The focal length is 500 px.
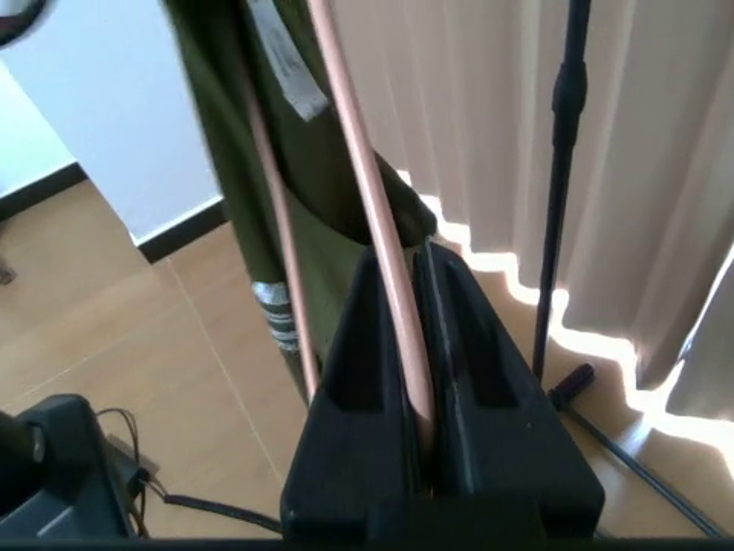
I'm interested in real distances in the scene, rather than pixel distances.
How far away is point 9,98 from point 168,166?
89.7cm

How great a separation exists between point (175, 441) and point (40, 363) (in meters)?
0.669

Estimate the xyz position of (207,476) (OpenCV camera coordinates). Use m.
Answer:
(-0.395, 0.498, 1.225)

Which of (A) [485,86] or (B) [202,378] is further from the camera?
(B) [202,378]

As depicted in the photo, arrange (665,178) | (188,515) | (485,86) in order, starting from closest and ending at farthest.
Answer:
(665,178) → (485,86) → (188,515)

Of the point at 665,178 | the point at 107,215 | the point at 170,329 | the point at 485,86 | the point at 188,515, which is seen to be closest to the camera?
the point at 665,178

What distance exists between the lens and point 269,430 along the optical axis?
1.254 metres

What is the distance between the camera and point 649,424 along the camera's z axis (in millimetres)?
1014

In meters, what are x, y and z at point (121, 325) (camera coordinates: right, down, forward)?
(-0.807, 0.164, 1.634)

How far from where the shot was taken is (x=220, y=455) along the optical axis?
4.101 feet

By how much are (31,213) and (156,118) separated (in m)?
1.064

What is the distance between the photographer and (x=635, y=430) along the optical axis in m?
1.015

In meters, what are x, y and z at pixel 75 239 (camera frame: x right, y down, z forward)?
(-1.174, -0.144, 2.002)

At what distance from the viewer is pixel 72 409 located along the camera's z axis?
0.482m

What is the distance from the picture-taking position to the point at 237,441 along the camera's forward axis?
1.260 m

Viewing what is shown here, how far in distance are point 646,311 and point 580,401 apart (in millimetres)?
258

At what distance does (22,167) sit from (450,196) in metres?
1.956

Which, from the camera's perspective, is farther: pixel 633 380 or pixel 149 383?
pixel 149 383

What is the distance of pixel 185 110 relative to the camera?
63.98 inches

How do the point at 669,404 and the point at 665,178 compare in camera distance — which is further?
the point at 669,404

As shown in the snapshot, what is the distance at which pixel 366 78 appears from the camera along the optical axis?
1.236 meters

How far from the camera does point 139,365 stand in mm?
1503

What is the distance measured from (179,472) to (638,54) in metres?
1.296
